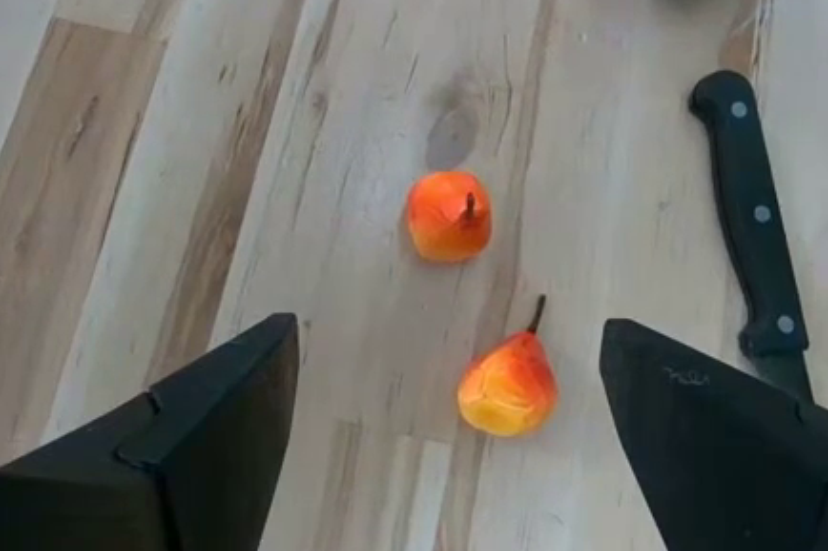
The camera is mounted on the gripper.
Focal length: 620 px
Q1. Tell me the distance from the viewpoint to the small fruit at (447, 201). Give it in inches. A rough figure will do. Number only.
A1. 8

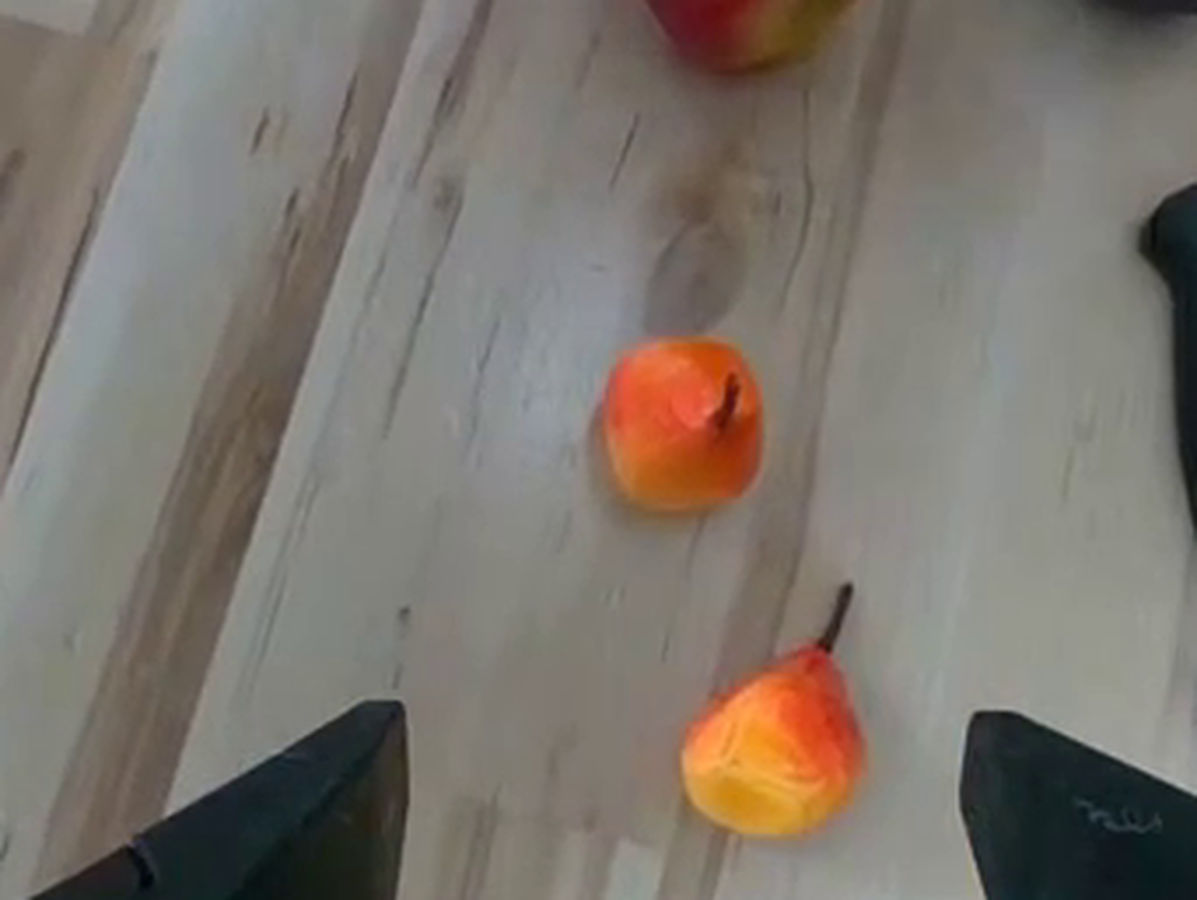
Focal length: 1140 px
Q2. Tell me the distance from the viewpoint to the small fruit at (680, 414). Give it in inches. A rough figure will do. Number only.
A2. 7

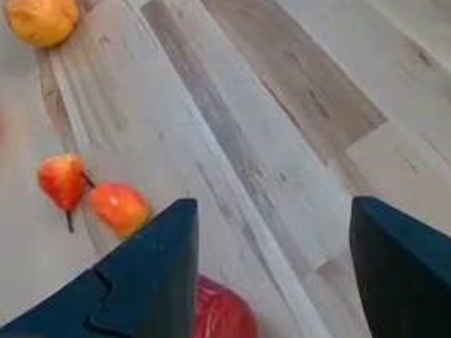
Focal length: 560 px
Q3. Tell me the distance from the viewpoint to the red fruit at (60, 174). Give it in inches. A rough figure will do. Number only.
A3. 14

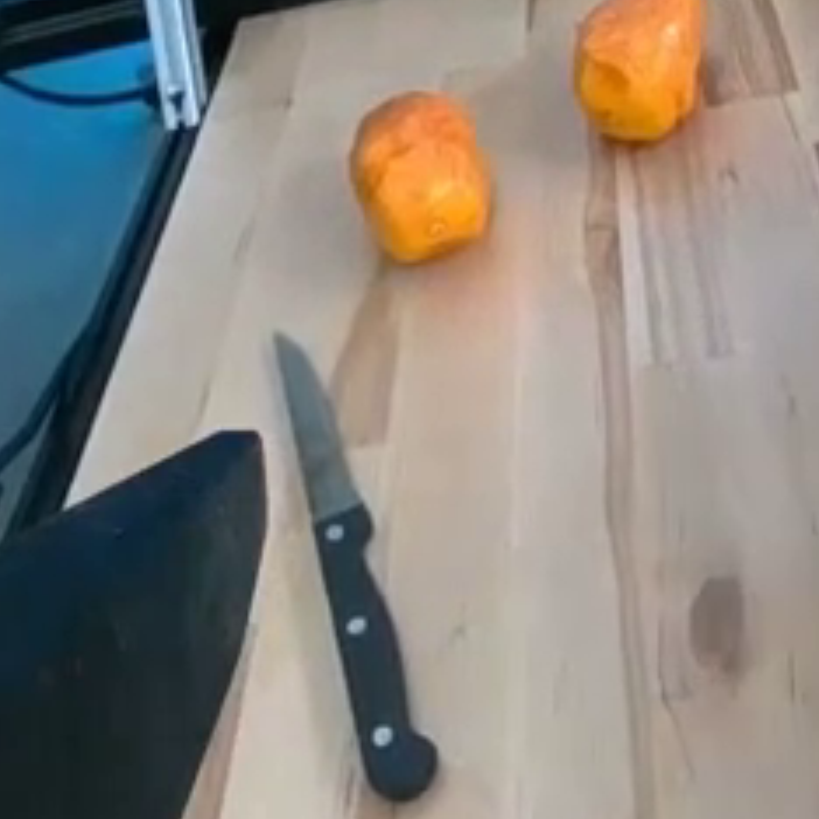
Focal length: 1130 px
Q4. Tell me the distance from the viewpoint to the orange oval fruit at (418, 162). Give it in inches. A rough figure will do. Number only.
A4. 19

